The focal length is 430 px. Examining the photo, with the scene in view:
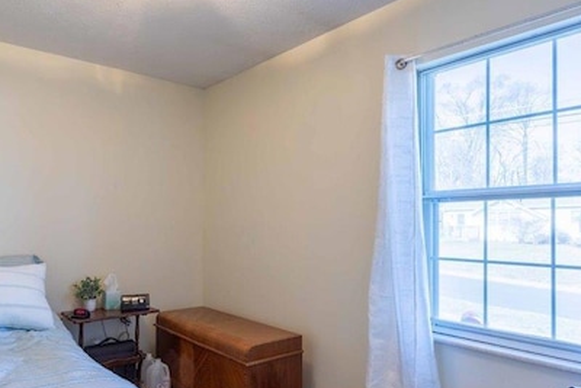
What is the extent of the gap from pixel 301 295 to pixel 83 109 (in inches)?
85.4

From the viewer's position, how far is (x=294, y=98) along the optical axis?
121 inches

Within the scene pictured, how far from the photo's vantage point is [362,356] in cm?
256

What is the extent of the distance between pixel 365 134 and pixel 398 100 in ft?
1.12

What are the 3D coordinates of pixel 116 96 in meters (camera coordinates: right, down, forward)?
(-1.42, -0.79, 3.39)

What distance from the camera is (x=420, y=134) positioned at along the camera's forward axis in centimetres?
242

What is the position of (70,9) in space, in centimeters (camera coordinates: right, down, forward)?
(-127, -106, 241)

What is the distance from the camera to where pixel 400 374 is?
2189 millimetres

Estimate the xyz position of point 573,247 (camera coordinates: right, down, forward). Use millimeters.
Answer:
(1177, 234, 1945)

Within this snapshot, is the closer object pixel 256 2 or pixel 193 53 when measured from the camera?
pixel 256 2

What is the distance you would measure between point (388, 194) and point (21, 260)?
2374 mm

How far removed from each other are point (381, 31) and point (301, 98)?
680mm

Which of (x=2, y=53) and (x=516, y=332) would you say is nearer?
(x=516, y=332)

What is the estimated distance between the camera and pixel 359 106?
105 inches

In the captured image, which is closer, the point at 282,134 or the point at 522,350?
the point at 522,350

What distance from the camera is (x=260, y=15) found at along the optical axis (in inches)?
102

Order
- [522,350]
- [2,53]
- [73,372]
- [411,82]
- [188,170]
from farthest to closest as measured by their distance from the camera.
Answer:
[188,170]
[2,53]
[411,82]
[522,350]
[73,372]

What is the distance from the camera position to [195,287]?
149 inches

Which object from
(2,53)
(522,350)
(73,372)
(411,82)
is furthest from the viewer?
(2,53)

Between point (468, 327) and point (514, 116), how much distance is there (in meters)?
1.03

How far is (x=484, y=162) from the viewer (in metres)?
2.25

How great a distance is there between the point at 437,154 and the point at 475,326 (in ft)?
2.94

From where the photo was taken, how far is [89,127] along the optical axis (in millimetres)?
3231
